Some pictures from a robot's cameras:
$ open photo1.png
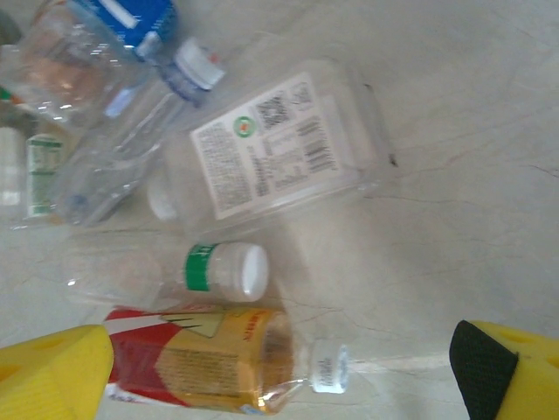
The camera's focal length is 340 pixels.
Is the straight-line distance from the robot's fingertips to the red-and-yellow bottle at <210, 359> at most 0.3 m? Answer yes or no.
Yes
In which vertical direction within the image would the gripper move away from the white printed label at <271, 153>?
Down
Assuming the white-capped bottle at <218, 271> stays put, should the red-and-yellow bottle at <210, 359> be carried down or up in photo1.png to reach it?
Up
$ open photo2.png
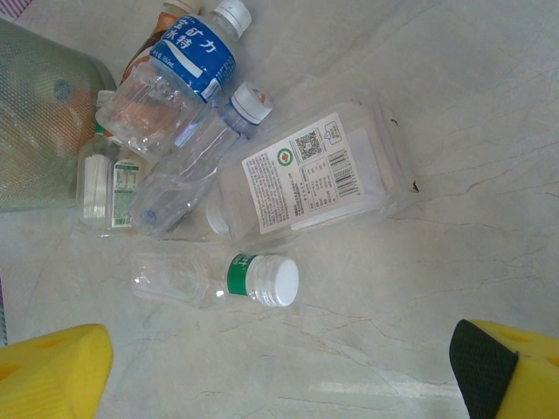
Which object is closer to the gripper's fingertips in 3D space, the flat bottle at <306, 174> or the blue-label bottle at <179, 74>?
The flat bottle
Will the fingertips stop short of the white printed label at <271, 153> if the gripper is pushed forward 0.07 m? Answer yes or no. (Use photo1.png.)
Yes
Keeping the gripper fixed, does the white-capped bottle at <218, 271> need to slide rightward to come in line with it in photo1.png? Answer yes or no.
Yes
